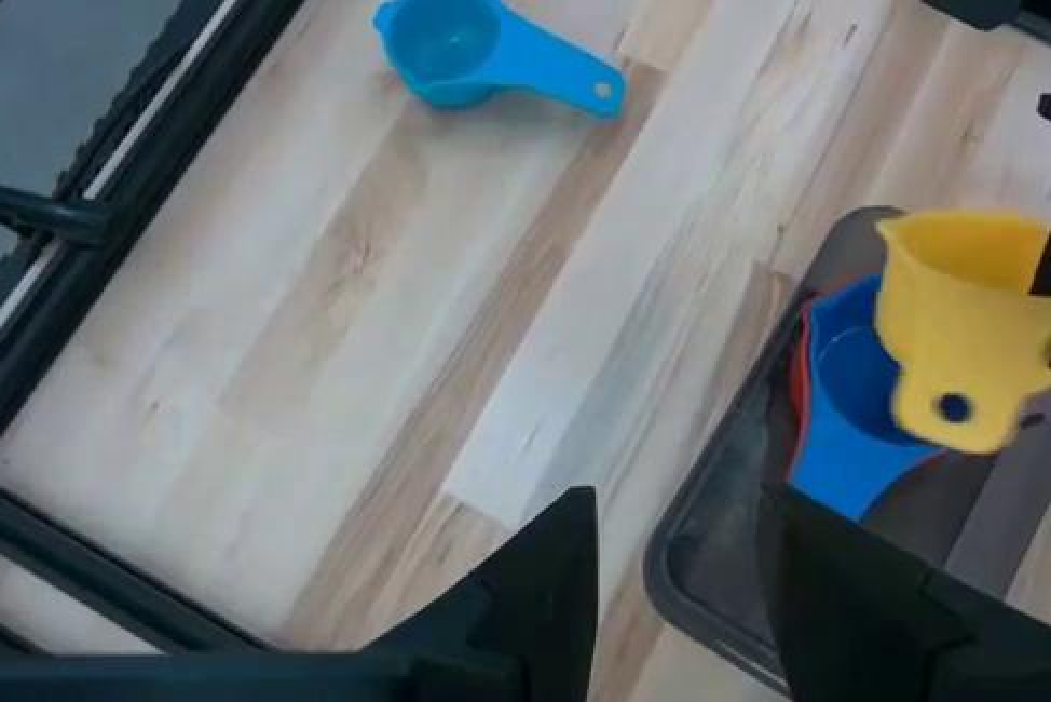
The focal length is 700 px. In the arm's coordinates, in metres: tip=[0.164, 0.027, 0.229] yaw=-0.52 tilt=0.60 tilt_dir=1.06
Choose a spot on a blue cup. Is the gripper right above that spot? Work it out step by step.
Blue cup: pixel (847, 420)
Where the gripper would land: (637, 556)
Gap right in the image ≈ 0.088 m
Gap up in the image ≈ 0.054 m
Image right, in the arm's axes = (cos(yaw), sin(yaw)) = (cos(-0.52), sin(-0.52)) = (0.868, -0.497)
Image up, in the arm's axes = (-sin(yaw), cos(yaw)) = (0.497, 0.868)
Move = gap right × image right + gap up × image up = 0.088 × (0.868, -0.497) + 0.054 × (0.497, 0.868) = (0.103, 0.003) m
Goal = tip + move = (0.164, 0.027) + (0.103, 0.003) = (0.267, 0.030) m
Distance to move = √(0.103² + 0.003²) = 0.103 m
Lined up (within 0.02 m)? 0.103 ≥ 0.02, so no
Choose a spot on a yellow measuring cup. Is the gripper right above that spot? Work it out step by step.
Yellow measuring cup: pixel (961, 322)
Where the gripper would land: (637, 556)
Gap right in the image ≈ 0.104 m
Gap up in the image ≈ 0.070 m
Image right, in the arm's axes = (cos(yaw), sin(yaw)) = (cos(-0.52), sin(-0.52)) = (0.868, -0.497)
Image up, in the arm's axes = (-sin(yaw), cos(yaw)) = (0.497, 0.868)
Move = gap right × image right + gap up × image up = 0.104 × (0.868, -0.497) + 0.070 × (0.497, 0.868) = (0.125, 0.009) m
Goal = tip + move = (0.164, 0.027) + (0.125, 0.009) = (0.289, 0.036) m
Distance to move = √(0.125² + 0.009²) = 0.125 m
Lined up (within 0.02 m)? 0.125 ≥ 0.02, so no
